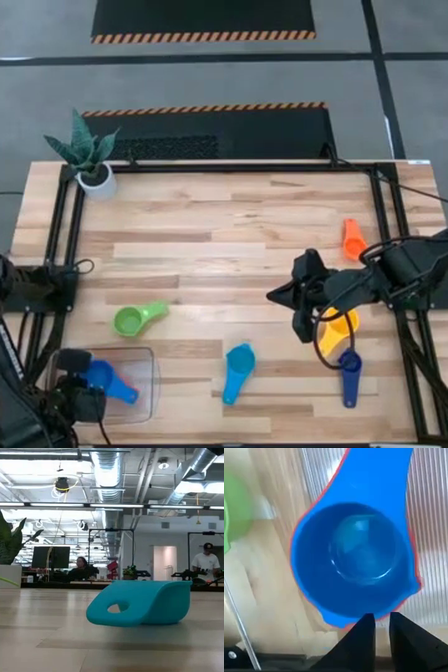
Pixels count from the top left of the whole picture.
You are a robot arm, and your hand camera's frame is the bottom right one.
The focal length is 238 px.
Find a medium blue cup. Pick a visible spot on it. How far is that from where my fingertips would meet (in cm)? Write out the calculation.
Where the fingertips would meet: at (380, 624), depth ~ 11.0 cm
Medium blue cup: at (353, 561), depth ~ 19.7 cm
Forward = object depth - fingertip depth = 19.7 - 11.0 = 8.7 cm
Right of the fingertips ~ -1.5 cm
Down from the fingertips ~ -3.6 cm
Straight-line distance = sqrt(forward**2 + right**2 + down**2) = sqrt(8.7**2 + (-1.5)**2 + (-3.6)**2) = 9.5 cm
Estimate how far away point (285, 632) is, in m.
0.27
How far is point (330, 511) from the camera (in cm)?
15.3
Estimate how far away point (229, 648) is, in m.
0.27
